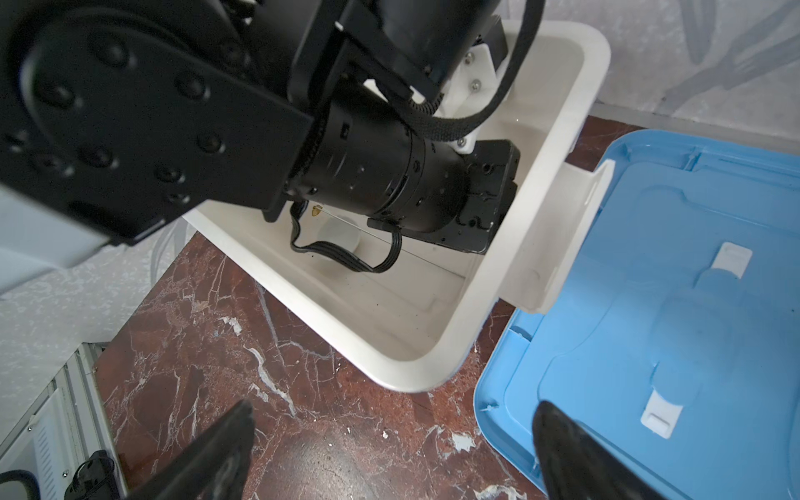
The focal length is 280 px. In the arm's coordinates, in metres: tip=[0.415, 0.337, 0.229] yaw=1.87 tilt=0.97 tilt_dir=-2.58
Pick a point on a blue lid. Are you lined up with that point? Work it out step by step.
Blue lid: at (659, 323)
Where the gripper would land if lowered straight down: (466, 402)
Offset right in the image ≈ 0.171 m
Offset up in the image ≈ 0.056 m
Image right, in the arm's axes = (cos(yaw), sin(yaw)) = (cos(1.87), sin(1.87)) = (-0.295, 0.956)
Image up, in the arm's axes = (-sin(yaw), cos(yaw)) = (-0.956, -0.295)
Move = offset right × image right + offset up × image up = 0.171 × (-0.295, 0.956) + 0.056 × (-0.956, -0.295) = (-0.104, 0.147) m
New position = tip + move = (0.415, 0.337) + (-0.104, 0.147) = (0.311, 0.484) m
Length of the move = √((-0.104)² + 0.147²) = 0.180 m
Lined up (within 0.02 m)? 0.180 ≥ 0.02, so no
